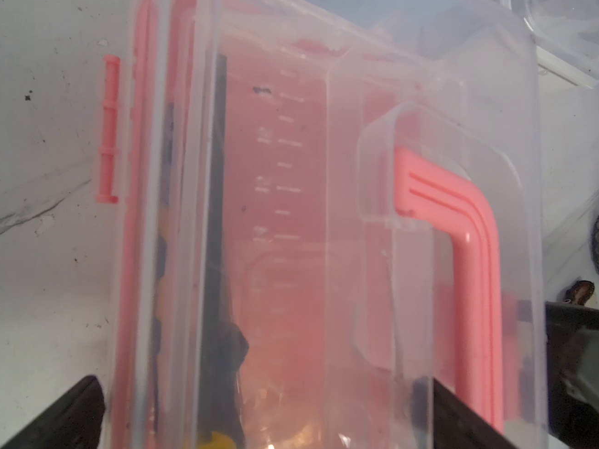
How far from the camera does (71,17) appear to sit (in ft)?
0.50

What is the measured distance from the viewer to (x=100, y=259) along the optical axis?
15.6 cm

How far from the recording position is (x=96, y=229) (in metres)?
0.16

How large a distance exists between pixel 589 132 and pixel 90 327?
0.64 meters

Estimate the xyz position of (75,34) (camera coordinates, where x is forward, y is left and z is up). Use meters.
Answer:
(0.154, 0.124, 0.098)

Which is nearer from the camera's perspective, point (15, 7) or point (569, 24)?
point (15, 7)

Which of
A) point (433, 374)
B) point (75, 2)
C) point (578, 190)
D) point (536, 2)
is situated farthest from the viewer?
point (578, 190)

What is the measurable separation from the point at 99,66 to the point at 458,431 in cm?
21.4

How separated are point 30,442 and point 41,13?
18.9cm

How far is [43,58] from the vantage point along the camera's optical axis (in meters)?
0.15

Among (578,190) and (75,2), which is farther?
(578,190)

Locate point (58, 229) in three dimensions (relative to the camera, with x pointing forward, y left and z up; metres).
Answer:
(0.146, 0.126, -0.003)

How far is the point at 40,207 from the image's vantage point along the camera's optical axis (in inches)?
5.61

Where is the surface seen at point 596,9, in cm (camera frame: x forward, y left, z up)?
(25.5, -21.8, 15.0)

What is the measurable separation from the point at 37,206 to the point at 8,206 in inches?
0.49

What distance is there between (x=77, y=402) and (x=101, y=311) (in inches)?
3.65

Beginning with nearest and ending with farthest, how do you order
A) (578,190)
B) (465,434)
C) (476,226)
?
1. (465,434)
2. (476,226)
3. (578,190)

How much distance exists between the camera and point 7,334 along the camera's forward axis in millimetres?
134

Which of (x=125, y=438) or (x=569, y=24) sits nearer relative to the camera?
(x=125, y=438)

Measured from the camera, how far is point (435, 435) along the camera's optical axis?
89 millimetres

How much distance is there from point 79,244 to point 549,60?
38.1 centimetres

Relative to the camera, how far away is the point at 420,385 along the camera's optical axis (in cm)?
9.7

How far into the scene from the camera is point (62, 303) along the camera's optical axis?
14.6cm
